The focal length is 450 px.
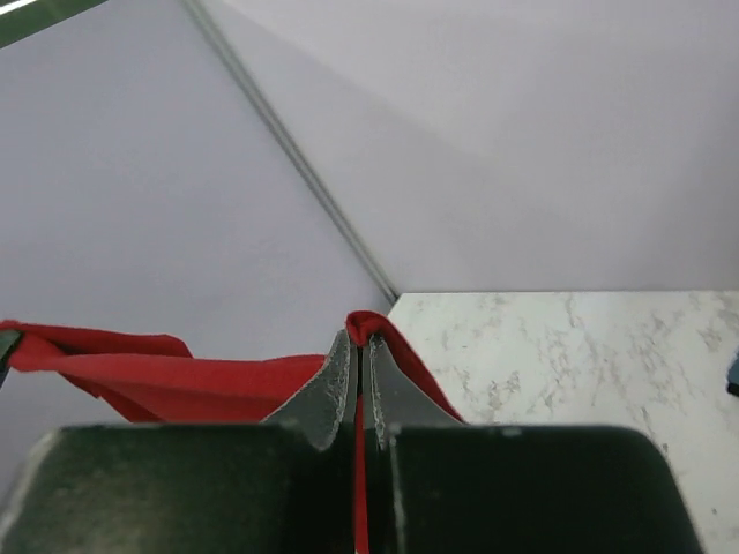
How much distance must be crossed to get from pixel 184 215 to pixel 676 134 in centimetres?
87.0

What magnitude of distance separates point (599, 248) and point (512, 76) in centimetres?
36.5

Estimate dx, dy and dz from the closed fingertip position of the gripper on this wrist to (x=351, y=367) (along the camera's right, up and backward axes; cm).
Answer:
(-0.2, -0.1, 4.1)

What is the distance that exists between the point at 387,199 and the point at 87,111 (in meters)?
0.621

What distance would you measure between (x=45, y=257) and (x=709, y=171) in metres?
1.058

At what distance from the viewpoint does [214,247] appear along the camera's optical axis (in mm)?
966

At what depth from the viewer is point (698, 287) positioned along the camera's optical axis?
2.618ft

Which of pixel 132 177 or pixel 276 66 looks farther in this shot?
pixel 276 66

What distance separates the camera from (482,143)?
82.4 centimetres

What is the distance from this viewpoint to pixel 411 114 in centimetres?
85.7

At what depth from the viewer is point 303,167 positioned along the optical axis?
1.111 metres

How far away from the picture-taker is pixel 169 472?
0.032 metres

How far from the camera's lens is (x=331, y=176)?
3.634 feet

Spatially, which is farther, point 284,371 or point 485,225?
point 485,225

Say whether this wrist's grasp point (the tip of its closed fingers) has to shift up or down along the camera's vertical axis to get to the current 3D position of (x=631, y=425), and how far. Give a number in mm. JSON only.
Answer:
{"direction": "down", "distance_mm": 205}

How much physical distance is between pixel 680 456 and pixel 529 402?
23.9 cm

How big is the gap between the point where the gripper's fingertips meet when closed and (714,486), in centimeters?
66.4

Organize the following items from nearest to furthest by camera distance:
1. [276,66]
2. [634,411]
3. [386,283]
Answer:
[634,411], [276,66], [386,283]

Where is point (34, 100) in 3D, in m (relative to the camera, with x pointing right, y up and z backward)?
(-0.558, 0.297, -0.747)

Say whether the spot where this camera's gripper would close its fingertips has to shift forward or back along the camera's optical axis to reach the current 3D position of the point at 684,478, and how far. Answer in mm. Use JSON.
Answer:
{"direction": "forward", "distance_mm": 447}

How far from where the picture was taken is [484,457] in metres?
0.033

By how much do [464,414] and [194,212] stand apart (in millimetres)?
681

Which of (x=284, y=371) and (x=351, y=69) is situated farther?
(x=351, y=69)

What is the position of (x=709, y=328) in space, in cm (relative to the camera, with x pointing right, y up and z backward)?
(56.3, -8.3, -73.4)

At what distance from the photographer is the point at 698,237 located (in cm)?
73.3

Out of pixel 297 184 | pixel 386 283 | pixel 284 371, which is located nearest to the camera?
pixel 284 371

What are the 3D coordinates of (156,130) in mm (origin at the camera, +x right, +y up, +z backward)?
(-416, 290, -883)
